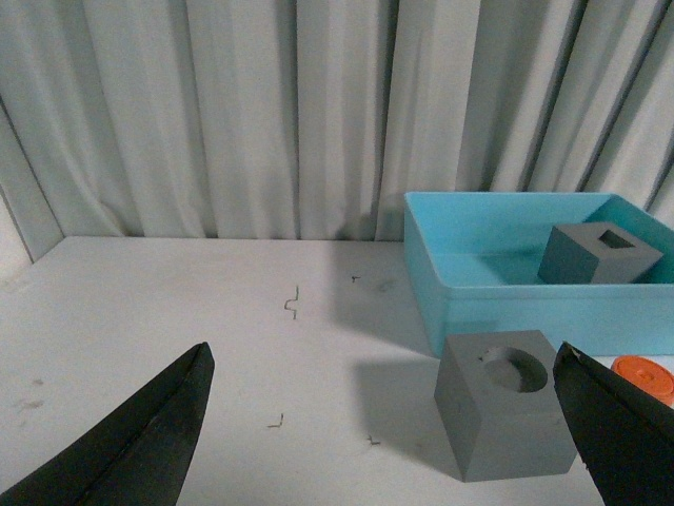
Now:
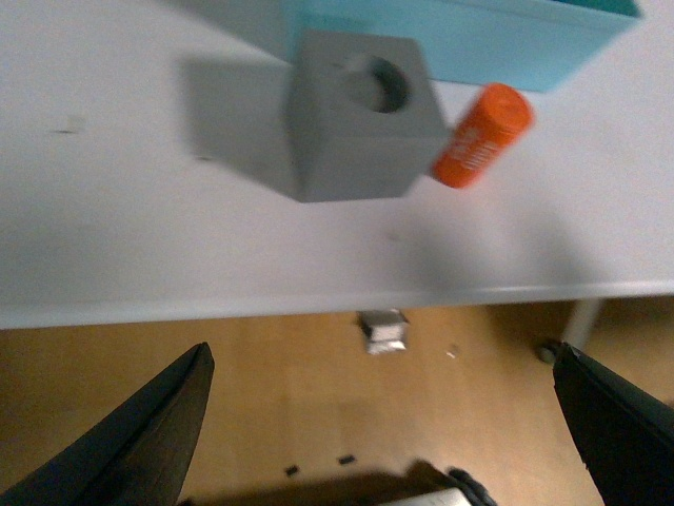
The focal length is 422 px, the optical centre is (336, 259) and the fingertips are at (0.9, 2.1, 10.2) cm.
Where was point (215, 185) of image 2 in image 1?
[386, 466]
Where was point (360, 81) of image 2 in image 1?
[500, 368]
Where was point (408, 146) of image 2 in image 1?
[554, 420]
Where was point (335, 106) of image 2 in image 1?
[483, 391]
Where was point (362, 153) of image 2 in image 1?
[514, 430]
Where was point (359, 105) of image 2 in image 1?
[503, 388]
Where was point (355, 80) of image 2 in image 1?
[496, 368]
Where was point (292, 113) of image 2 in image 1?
[444, 398]
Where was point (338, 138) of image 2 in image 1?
[490, 418]
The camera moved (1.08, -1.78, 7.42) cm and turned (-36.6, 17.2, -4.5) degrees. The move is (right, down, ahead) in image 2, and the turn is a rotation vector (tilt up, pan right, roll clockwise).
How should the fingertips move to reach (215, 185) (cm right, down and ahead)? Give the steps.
In image 1: (386, 466)
Lens distortion: small
With the camera's turn undone = (386, 466) rotated by (36.6, -17.2, 4.5) degrees = (250, 178)
Shift in x = 250 - 215 = 35 px
Pixels from centre = 250 - 336 = -86 px
Depth = (focal length × move right - pixels from centre × move ahead) / shift = (422 × 1.08 - (-86) × 7.42) / 35 = (455.76 - (-638.12)) / 35 = 1093.88 / 35 = 31.3 cm
Right of the camera = (x - centre x) × depth / focal length = (215 - 336) × 31.3 / 422 = -9.0 cm
Down from the camera = (y - centre y) × depth / focal length = (185 - 259) × 31.3 / 422 = -5.5 cm
From the fingertips = (right, down, depth) - fingertips = (-9.0, -5.5, 31.3) - (0.9, 2.1, 10.2) = (-9.9, -7.6, 21.1) cm
Would closing now pinch that exact spot? no
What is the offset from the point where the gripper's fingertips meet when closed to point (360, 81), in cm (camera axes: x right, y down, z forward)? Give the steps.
In image 1: (500, 368)
Lens distortion: small, but the shift is too small to rely on once the turn is undone
Depth by eye ≈ 29.1 cm
Right of the camera = (x - centre x) × depth / focal length = (360 - 336) × 29.1 / 422 = 1.7 cm
Down from the camera = (y - centre y) × depth / focal length = (81 - 259) × 29.1 / 422 = -12.3 cm
From the fingertips = (right, down, depth) - fingertips = (1.7, -12.3, 29.1) - (0.9, 2.1, 10.2) = (0.8, -14.4, 18.9) cm
Would closing now pinch that exact spot? no
